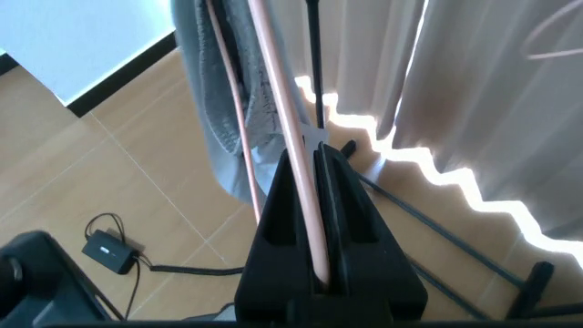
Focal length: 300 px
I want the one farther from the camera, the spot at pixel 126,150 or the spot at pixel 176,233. spot at pixel 126,150
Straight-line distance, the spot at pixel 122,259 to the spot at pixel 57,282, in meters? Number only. 0.747
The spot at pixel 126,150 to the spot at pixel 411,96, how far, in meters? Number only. 1.190
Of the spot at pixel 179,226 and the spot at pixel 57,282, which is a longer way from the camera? spot at pixel 179,226
